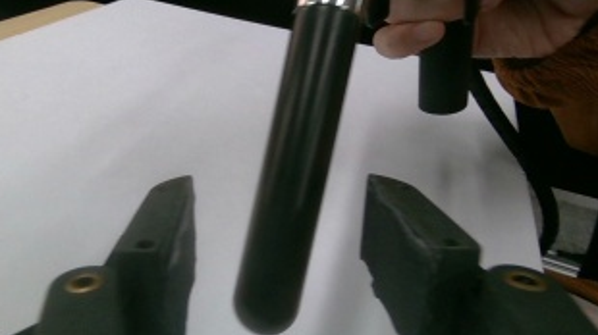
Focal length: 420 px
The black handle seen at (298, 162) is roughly 1.5 centimetres across.
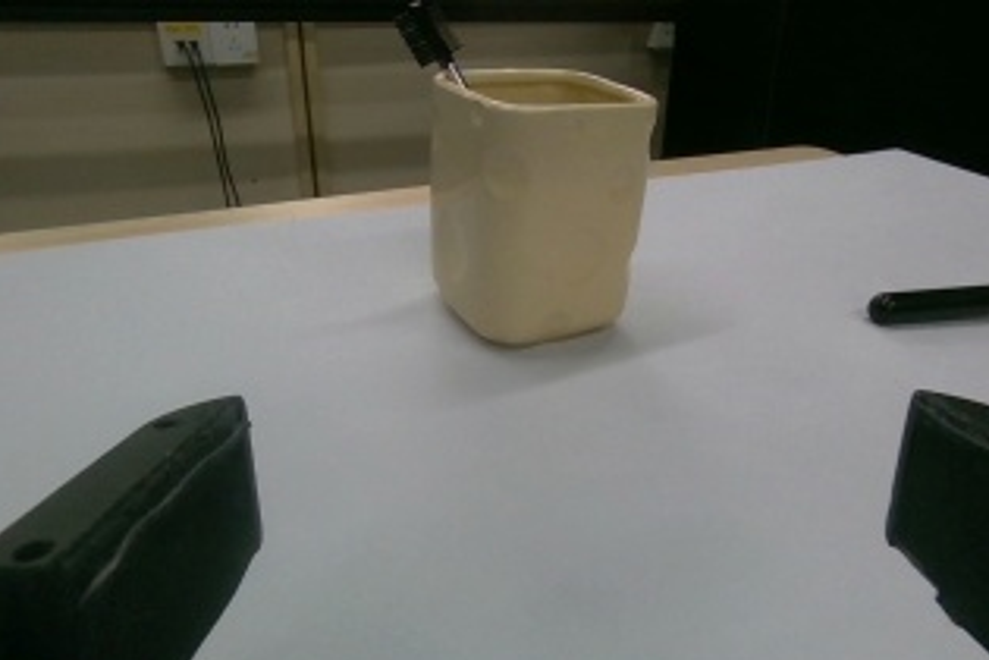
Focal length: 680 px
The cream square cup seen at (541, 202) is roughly 9.6 centimetres across.
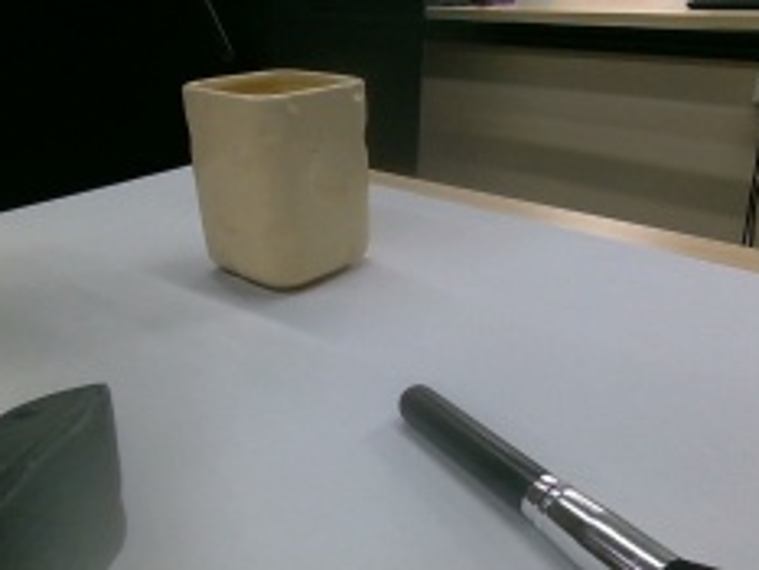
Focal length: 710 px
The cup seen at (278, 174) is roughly 10.1 centimetres across.
